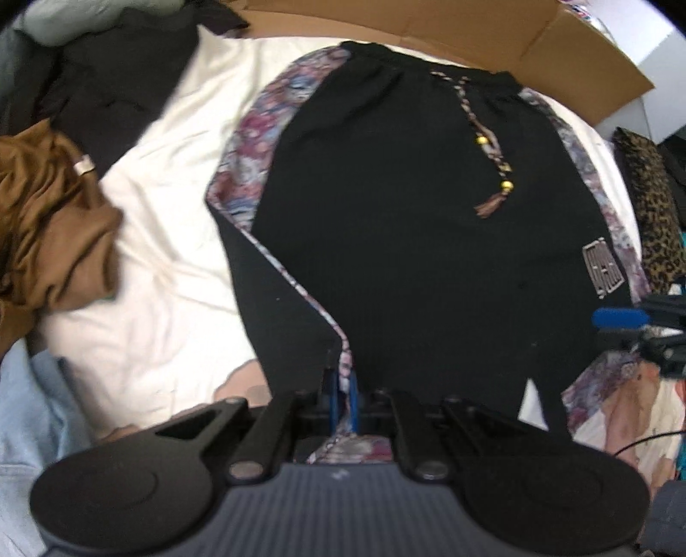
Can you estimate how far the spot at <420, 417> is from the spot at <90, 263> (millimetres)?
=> 272
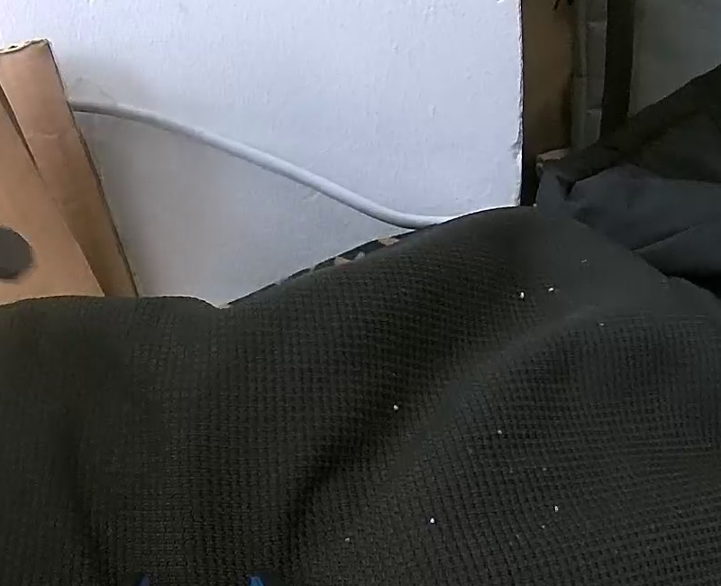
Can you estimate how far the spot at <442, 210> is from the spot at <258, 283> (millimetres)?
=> 97
